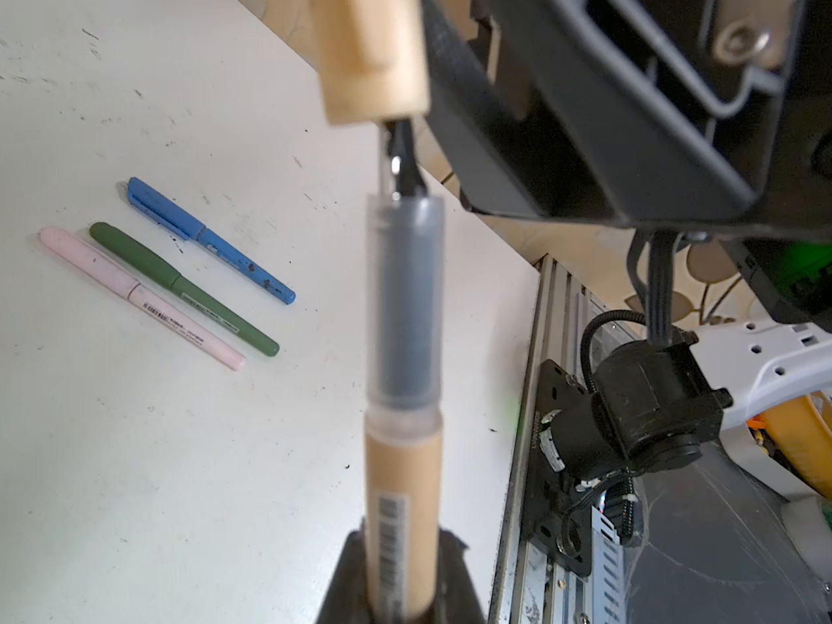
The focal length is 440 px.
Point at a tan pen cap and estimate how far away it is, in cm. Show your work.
Position in the image: (364, 16)
Endpoints: (312, 21), (419, 3)
Size in the image = √((419 - 312)² + (21 - 3)²) = 109 px
Actual size ≈ 1.2 cm
Depth = focal length · actual size / size in the image = 440 · 1.2 / 109 = 4.8 cm
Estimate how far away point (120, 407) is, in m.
0.245
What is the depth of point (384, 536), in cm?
6.7
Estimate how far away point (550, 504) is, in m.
0.374
